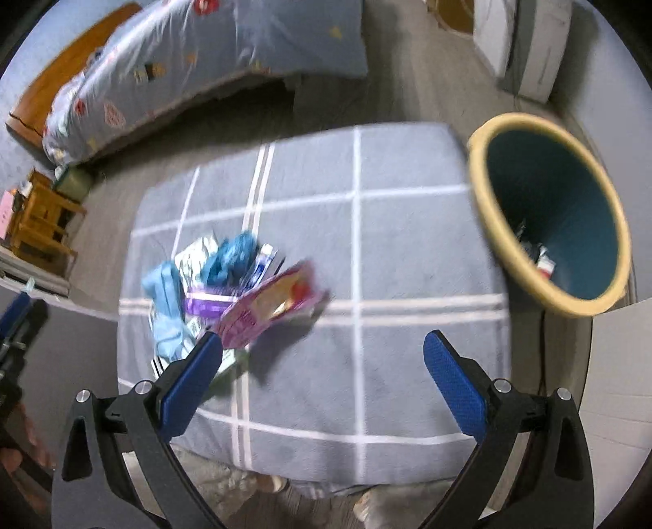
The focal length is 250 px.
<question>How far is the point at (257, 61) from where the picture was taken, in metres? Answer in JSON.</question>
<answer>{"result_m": 0.411}</answer>
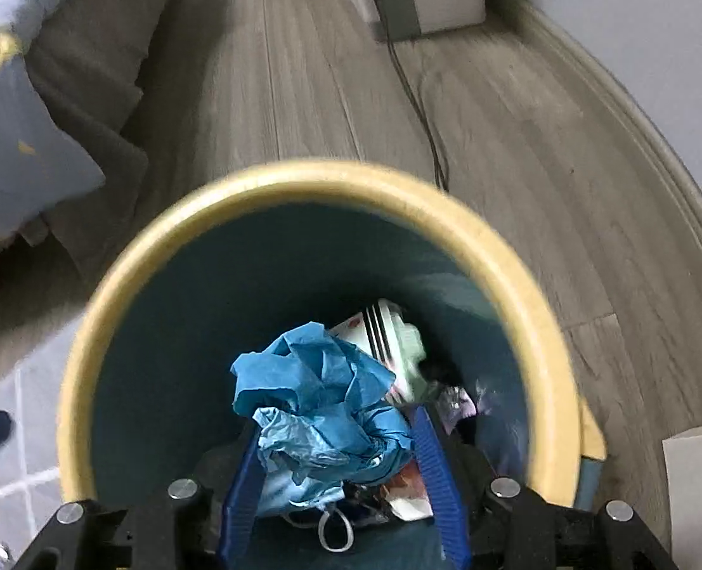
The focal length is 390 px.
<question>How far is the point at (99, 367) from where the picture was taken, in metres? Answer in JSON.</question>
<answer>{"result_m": 0.190}</answer>
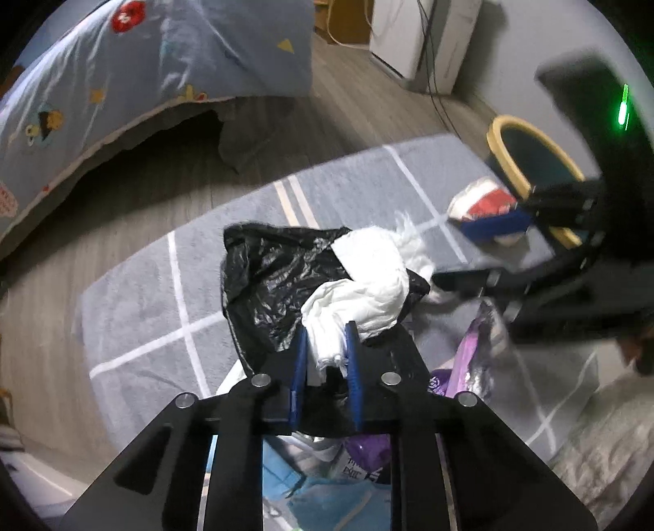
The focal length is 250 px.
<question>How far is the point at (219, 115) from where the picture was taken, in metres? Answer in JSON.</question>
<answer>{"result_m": 0.404}</answer>
